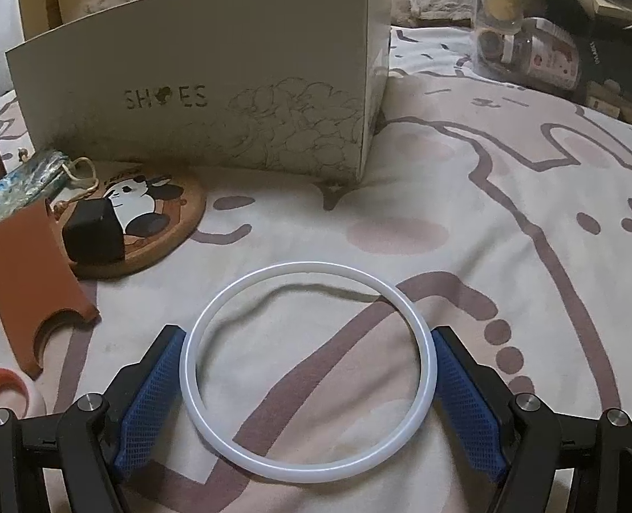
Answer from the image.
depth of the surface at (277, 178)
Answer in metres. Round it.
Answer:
0.20 metres
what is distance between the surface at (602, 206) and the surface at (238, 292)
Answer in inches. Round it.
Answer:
9 inches
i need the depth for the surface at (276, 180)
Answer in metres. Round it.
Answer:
0.19 metres
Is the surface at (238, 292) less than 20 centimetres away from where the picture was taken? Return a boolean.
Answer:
true
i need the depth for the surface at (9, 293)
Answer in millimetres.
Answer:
118 millimetres
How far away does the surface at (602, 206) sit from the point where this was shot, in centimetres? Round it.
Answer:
18 centimetres
